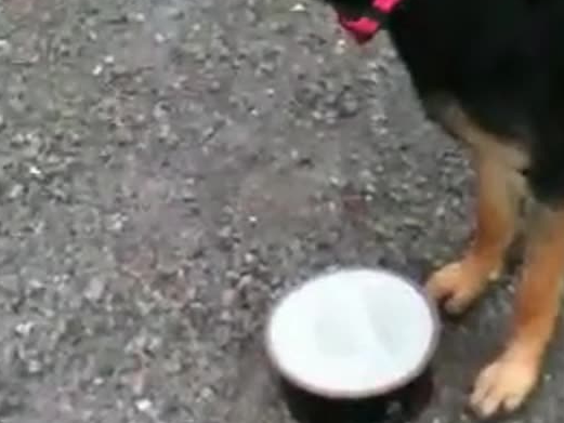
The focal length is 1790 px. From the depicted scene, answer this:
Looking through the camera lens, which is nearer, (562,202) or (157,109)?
(562,202)

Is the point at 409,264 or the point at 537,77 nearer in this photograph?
the point at 537,77

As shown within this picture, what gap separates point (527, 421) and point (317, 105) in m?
0.71

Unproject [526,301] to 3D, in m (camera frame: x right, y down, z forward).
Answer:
(0.32, 0.12, 2.36)

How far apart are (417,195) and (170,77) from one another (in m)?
0.50

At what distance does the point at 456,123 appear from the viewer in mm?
2169

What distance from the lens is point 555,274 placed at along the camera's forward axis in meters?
2.33

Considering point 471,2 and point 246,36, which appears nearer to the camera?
point 471,2

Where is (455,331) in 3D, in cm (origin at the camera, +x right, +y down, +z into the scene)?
(25, 17, 255)

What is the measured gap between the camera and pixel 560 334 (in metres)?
2.51

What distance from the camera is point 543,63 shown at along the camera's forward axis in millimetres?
2105

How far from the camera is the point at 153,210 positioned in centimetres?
274

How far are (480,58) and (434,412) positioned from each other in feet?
1.88

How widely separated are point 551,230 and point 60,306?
76 cm

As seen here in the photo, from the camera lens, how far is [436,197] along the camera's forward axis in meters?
2.72

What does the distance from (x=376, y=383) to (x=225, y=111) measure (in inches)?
28.1

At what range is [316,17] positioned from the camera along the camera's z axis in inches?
120

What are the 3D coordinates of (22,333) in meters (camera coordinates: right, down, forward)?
(-0.37, 0.18, 2.58)

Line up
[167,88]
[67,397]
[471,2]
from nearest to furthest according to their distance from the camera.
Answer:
[471,2]
[67,397]
[167,88]

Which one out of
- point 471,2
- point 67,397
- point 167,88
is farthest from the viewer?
point 167,88

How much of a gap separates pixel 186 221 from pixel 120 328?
0.76ft

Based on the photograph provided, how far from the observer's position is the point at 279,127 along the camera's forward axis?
2859 millimetres

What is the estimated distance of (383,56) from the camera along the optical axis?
2.96m
